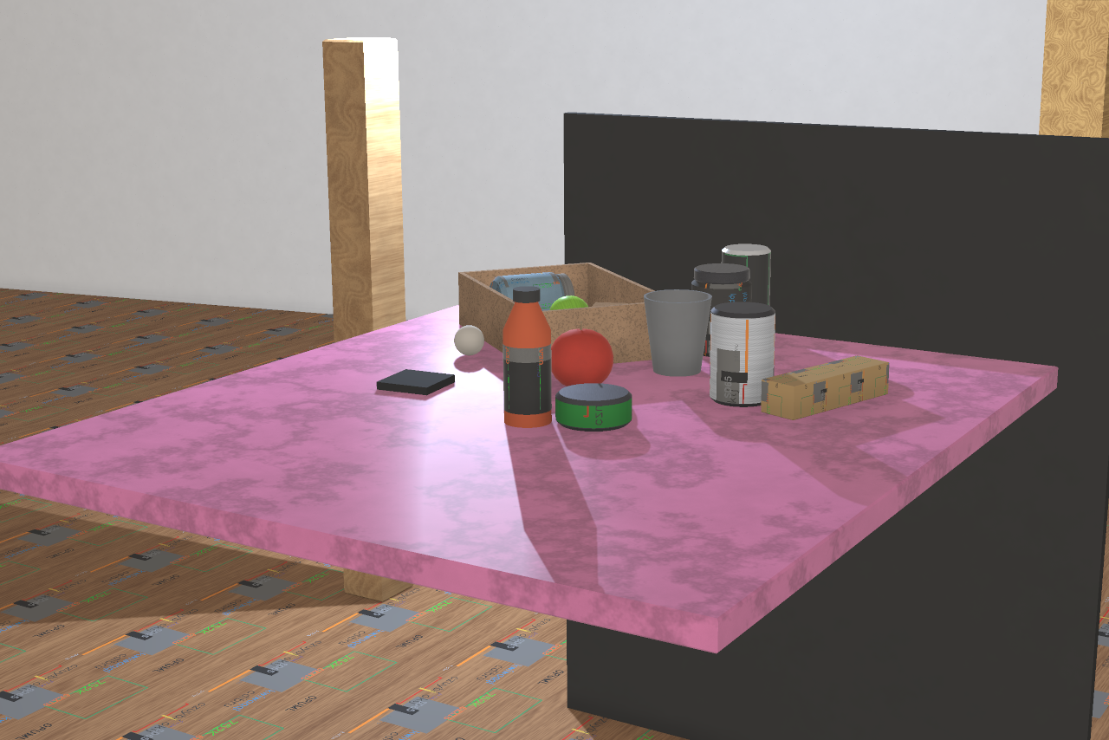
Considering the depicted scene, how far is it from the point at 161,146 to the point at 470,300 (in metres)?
4.350

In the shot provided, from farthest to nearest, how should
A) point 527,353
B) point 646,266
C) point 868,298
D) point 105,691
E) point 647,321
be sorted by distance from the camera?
point 105,691
point 646,266
point 868,298
point 647,321
point 527,353

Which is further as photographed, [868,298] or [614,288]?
[868,298]

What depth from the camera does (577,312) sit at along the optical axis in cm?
210.0

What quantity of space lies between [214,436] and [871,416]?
0.730 metres

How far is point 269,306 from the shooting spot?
6.346m

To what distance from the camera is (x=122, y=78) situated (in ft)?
20.859

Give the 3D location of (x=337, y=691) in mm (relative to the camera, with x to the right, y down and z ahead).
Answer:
(-394, 584, 3035)

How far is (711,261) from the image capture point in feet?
8.618

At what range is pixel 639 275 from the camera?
2701 mm

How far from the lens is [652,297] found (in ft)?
6.878

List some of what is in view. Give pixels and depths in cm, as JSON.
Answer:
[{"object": "box", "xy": [824, 387], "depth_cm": 189.2}, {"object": "ball", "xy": [469, 340], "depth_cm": 216.0}]

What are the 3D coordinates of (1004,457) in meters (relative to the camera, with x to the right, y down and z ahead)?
(0.657, 0.127, 2.441)

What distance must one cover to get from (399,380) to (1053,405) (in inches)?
38.28

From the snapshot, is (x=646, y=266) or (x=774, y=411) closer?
(x=774, y=411)

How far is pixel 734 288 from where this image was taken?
213.5cm

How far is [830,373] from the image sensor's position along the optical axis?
191.6 cm

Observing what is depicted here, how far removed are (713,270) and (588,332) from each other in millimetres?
241
